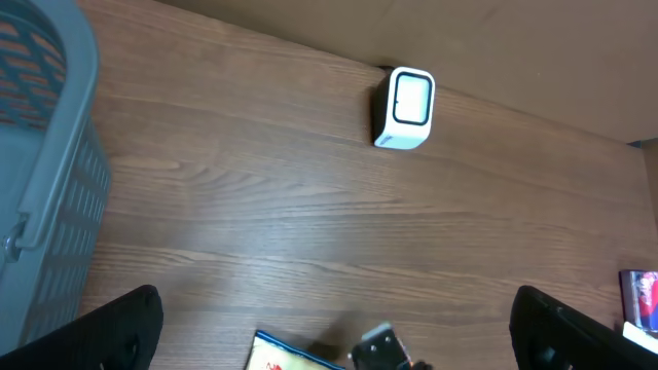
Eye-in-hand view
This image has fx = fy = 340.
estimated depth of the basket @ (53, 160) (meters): 0.20
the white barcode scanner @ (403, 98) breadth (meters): 0.11
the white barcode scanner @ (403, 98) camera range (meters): 0.55
